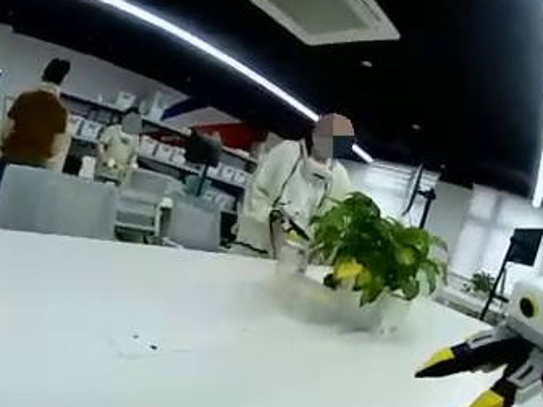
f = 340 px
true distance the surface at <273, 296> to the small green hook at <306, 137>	Not in the image
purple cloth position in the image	Purple cloth not found
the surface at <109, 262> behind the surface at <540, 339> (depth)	49.4 centimeters
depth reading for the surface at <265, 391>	38.1 centimeters
